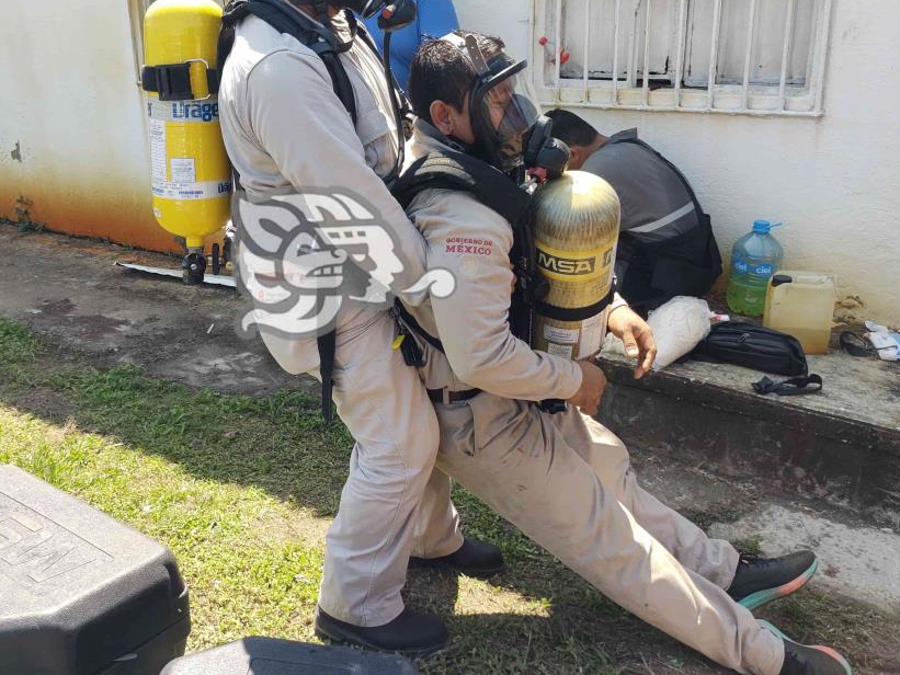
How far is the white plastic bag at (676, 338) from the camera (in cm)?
350.4
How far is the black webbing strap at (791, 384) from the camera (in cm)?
326.4
